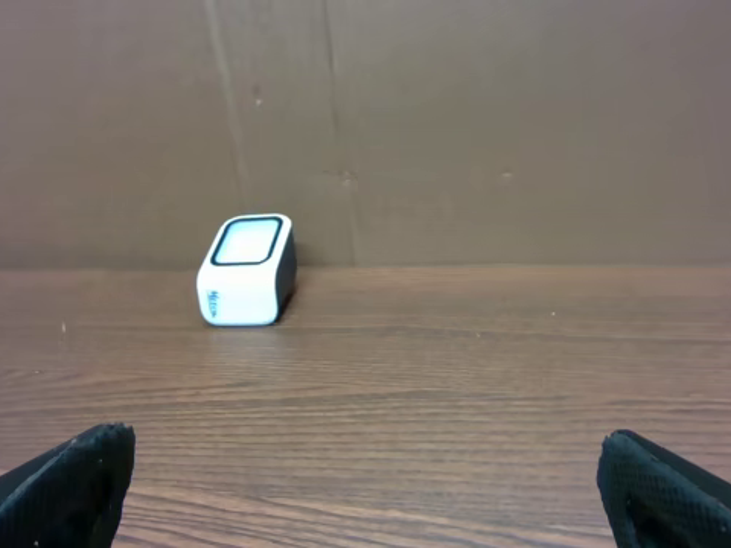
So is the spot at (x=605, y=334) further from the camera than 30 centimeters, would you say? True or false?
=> true
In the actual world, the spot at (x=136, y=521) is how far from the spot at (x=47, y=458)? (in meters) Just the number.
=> 0.298
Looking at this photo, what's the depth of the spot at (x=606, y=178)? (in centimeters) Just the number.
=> 55.6
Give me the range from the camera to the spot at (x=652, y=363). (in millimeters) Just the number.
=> 413
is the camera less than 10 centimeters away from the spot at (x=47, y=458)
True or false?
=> true
